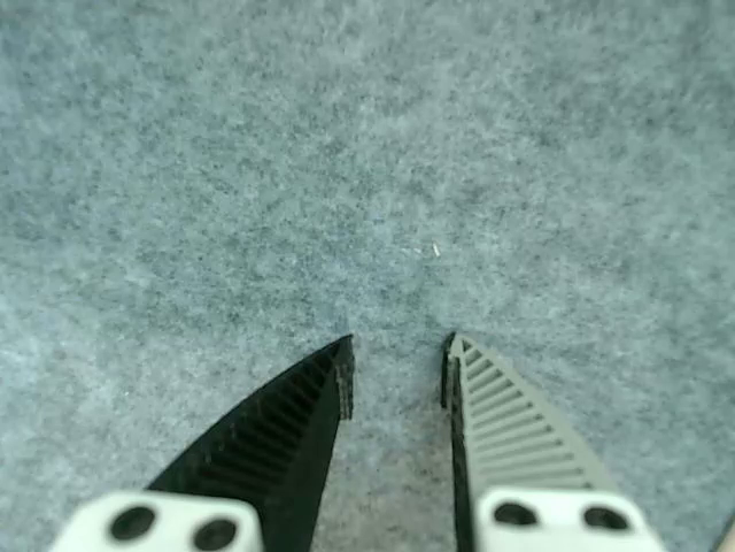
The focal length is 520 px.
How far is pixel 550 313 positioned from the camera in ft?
0.38

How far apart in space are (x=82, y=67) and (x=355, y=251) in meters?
0.07

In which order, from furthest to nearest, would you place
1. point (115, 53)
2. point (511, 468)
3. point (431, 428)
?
point (431, 428)
point (115, 53)
point (511, 468)

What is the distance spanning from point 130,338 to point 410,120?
79mm

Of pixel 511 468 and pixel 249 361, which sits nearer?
pixel 511 468

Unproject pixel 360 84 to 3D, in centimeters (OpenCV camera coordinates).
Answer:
(-0.1, -3.8, 10.3)

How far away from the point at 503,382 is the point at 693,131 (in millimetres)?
64

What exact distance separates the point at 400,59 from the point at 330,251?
4.1cm

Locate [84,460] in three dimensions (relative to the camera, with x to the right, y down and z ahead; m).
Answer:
(-0.069, 0.045, 0.127)

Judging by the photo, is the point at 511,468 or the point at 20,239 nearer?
the point at 511,468

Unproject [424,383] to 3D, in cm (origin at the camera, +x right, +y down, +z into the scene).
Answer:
(1.3, 2.5, 12.0)

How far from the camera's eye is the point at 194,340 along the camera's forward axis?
0.388ft

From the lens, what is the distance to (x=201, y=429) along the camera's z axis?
12.5 centimetres

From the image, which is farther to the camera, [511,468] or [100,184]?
[100,184]

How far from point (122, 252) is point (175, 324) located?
0.02m

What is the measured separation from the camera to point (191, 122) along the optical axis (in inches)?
4.17

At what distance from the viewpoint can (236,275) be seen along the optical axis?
114mm

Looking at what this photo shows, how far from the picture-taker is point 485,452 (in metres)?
0.08

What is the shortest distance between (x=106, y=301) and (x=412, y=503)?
8.7 cm

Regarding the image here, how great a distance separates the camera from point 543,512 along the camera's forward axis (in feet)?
0.23

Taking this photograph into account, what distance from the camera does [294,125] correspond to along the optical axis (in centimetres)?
10.6

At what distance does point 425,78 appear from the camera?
0.338ft

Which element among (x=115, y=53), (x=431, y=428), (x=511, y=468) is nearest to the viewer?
(x=511, y=468)
